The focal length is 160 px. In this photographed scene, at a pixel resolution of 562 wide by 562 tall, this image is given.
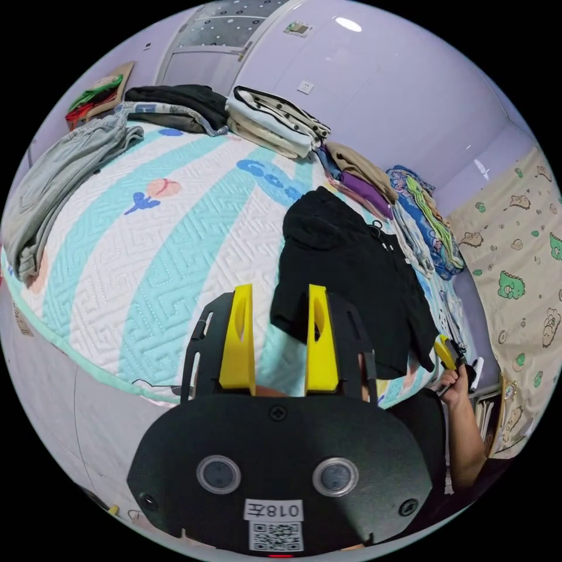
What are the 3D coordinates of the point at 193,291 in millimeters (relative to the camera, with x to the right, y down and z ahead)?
(-99, 7, 168)

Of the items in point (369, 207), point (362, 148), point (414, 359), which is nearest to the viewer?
point (414, 359)

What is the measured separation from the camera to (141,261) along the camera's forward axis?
14.7cm

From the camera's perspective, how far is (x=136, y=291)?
0.443 ft

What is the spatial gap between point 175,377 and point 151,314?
6.8cm

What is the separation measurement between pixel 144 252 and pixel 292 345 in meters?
0.220

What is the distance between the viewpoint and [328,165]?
0.575 m

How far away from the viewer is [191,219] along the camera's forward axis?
0.203 m

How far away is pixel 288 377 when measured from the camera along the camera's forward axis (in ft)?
0.625

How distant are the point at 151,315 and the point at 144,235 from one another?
10.4 centimetres

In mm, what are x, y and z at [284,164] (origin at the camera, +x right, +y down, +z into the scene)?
(7, -402, 460)

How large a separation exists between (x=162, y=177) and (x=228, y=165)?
0.164m

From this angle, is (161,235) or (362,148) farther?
(362,148)

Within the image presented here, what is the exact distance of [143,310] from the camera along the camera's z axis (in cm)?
13.3

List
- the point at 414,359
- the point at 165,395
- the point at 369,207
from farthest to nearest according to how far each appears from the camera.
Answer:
1. the point at 369,207
2. the point at 414,359
3. the point at 165,395

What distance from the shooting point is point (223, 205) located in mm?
247

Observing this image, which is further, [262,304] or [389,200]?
[389,200]

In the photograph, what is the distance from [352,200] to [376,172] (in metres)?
0.212

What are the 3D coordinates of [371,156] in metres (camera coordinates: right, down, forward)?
(0.885, -1.292, 1.193)

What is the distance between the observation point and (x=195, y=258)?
184 mm

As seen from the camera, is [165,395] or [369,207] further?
[369,207]

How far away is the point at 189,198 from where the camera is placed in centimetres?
21.6

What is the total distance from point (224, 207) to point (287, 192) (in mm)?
199
